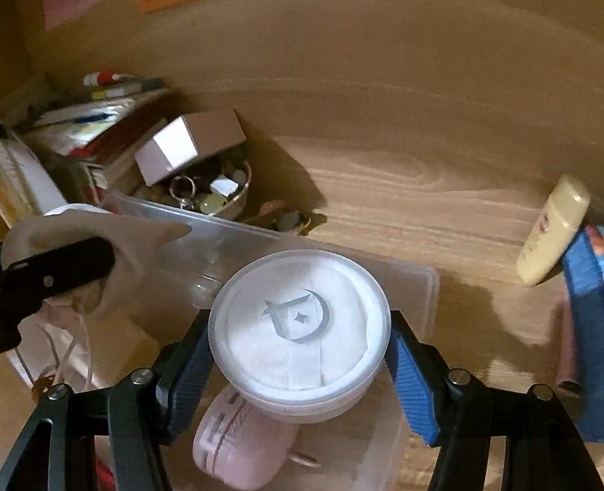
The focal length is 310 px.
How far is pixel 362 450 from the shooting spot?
0.509 feet

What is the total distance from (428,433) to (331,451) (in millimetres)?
125

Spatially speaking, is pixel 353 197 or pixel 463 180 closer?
pixel 463 180

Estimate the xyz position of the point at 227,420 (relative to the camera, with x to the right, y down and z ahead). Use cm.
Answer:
(-3.3, 7.7, 11.6)

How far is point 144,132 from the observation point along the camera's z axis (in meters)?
0.236

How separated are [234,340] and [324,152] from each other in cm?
20.2

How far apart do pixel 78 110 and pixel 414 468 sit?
38.1 cm

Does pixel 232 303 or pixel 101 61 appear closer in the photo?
pixel 232 303

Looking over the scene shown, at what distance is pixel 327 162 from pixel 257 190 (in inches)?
3.24

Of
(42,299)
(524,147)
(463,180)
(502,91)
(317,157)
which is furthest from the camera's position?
(317,157)

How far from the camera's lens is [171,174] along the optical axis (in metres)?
0.231

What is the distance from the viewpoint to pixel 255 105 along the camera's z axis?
24.4 cm

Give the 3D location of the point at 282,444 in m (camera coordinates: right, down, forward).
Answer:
(-0.009, 0.097, 0.126)

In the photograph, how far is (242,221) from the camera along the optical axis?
0.252 metres

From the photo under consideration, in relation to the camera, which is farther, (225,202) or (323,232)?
(323,232)

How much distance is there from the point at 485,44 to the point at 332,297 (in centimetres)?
19.9

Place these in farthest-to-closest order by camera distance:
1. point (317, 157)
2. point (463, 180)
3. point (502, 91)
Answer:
point (317, 157)
point (463, 180)
point (502, 91)

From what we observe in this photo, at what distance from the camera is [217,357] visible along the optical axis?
0.093m

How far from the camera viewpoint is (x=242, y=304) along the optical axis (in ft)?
0.347

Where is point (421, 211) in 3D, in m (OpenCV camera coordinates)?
(0.111, -0.031, 0.268)

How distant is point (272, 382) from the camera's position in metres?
0.084

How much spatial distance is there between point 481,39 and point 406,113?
0.086m

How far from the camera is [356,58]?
0.627 feet
